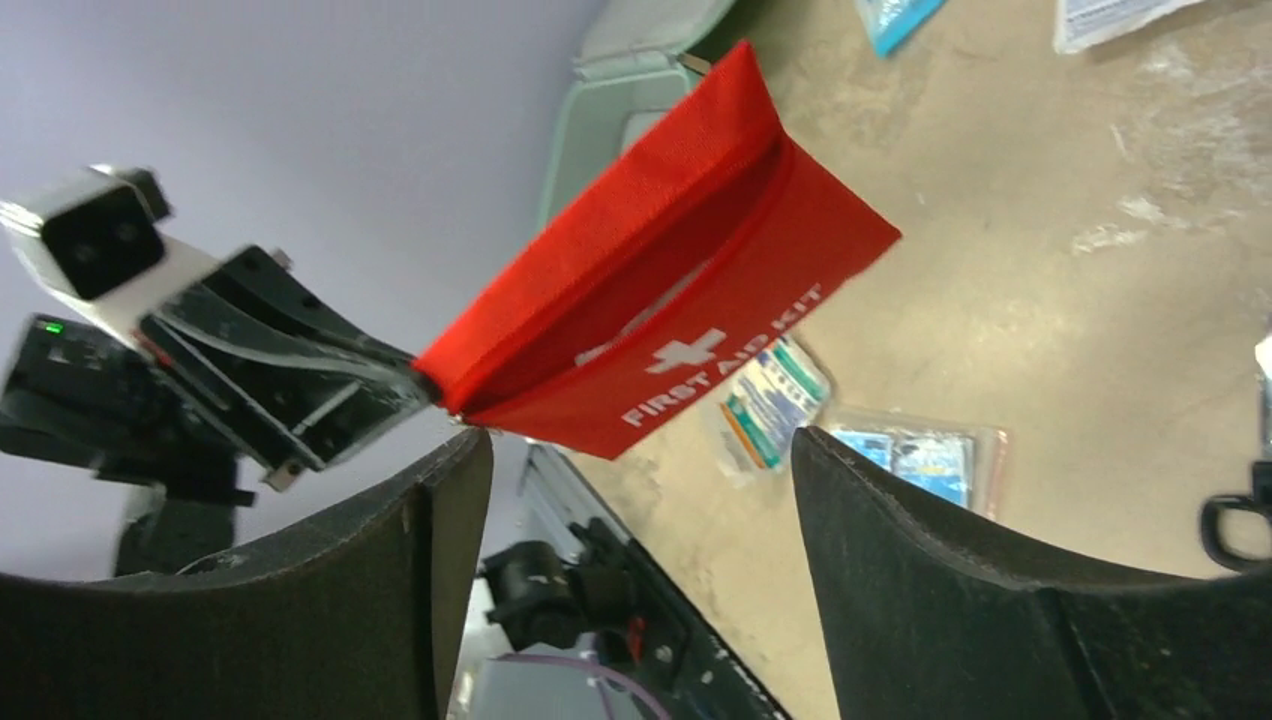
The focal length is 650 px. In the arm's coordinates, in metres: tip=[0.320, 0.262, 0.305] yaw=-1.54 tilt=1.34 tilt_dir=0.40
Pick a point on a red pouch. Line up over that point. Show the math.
Red pouch: pixel (713, 236)
Going straight down, the gripper lands at: (1167, 483)
Error right in the picture ≈ -0.035 m
Error up in the picture ≈ 0.077 m
Picture right, in the arm's axes = (cos(yaw), sin(yaw)) = (cos(-1.54), sin(-1.54)) = (0.031, -1.000)
Picture up, in the arm's axes = (-sin(yaw), cos(yaw)) = (1.000, 0.031)
Move = error right × picture right + error up × picture up = -0.035 × (0.031, -1.000) + 0.077 × (1.000, 0.031) = (0.076, 0.037) m
Target = tip + move = (0.320, 0.262) + (0.076, 0.037) = (0.396, 0.299) m
Length of the move = √(0.076² + 0.037²) = 0.085 m
Already lined up (within 0.02 m)? 0.085 ≥ 0.02, so no
